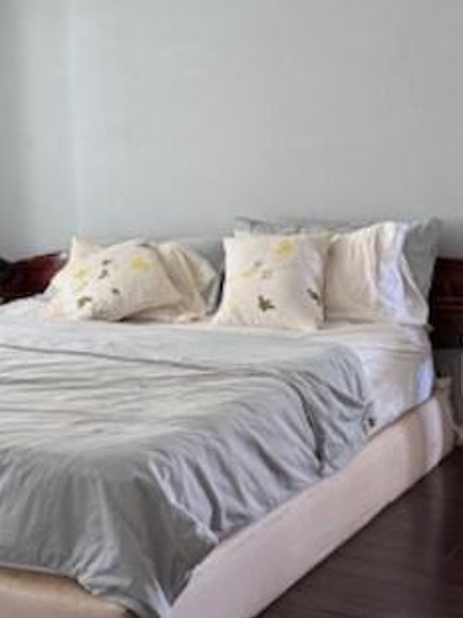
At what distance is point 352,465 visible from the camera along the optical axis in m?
3.41

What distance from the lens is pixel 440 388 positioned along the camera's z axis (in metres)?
4.17

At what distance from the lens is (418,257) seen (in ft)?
13.3

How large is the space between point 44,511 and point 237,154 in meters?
2.41

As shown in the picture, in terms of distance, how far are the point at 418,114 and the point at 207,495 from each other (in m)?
2.09

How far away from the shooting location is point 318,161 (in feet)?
14.4

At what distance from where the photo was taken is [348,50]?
13.8 feet

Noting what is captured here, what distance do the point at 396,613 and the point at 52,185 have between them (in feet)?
9.66

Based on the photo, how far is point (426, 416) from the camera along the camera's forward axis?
13.1ft

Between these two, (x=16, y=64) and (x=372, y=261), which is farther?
(x=16, y=64)

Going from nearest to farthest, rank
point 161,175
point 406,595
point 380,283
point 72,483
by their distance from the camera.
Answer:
1. point 72,483
2. point 406,595
3. point 380,283
4. point 161,175

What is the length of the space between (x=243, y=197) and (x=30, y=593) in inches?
95.5

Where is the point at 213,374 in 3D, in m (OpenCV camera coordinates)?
(-0.06, 0.20, 3.28)

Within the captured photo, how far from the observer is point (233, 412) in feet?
9.49

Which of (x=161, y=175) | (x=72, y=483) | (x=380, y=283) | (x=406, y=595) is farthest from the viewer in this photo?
(x=161, y=175)

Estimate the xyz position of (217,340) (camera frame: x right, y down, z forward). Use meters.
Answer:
(-0.05, 0.11, 3.75)

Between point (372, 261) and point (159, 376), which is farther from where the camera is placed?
point (372, 261)

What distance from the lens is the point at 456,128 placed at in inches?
160

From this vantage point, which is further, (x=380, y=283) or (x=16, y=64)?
(x=16, y=64)

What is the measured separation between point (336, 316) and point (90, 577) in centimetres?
186

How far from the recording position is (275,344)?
3632mm

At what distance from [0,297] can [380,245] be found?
1.93 metres

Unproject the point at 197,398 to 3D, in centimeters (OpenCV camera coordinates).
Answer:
(-10, 25, 301)
